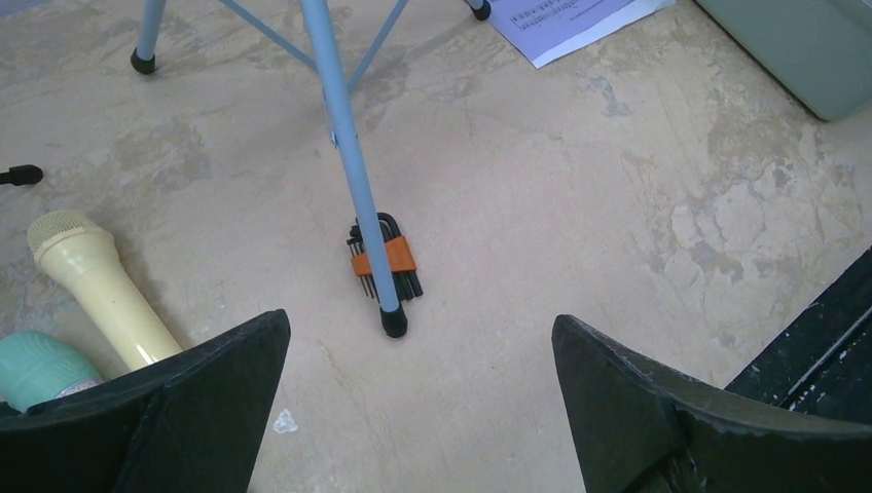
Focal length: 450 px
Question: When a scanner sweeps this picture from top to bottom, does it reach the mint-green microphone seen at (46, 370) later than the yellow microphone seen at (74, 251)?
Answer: yes

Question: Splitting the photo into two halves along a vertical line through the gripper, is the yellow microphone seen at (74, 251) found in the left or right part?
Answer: left

